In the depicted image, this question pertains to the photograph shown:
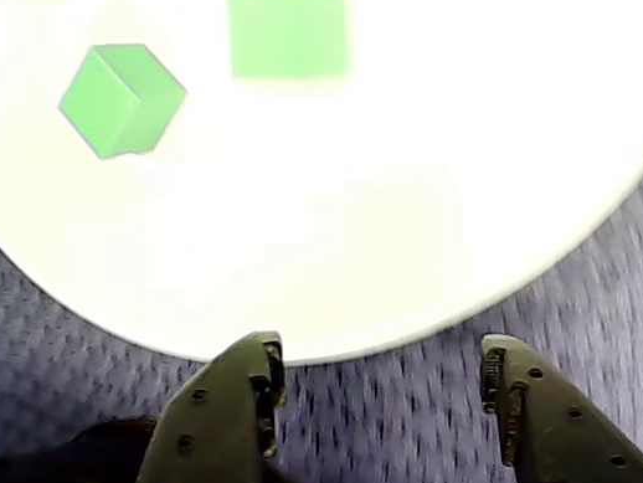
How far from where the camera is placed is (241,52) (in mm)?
181

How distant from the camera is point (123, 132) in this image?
17.3 cm

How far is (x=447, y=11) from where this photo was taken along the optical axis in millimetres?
155

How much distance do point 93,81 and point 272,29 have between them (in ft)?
0.17

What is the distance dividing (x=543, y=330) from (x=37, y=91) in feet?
0.54

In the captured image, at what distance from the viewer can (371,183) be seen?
166 mm

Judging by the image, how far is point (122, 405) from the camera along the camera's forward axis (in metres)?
0.20

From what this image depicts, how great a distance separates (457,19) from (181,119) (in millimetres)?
82

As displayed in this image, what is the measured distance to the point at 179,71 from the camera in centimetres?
18.8

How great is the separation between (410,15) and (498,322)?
78mm

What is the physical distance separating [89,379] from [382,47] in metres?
0.14

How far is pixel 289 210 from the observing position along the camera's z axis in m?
0.17

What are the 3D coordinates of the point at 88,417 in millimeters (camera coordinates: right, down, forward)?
(-79, 59, 207)

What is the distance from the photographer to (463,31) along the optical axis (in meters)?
0.15

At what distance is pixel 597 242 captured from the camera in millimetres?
150

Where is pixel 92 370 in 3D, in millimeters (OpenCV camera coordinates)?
(-76, 42, 206)

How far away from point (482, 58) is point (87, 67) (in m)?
0.10

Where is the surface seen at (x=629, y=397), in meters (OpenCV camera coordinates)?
(0.075, 0.039, 0.149)
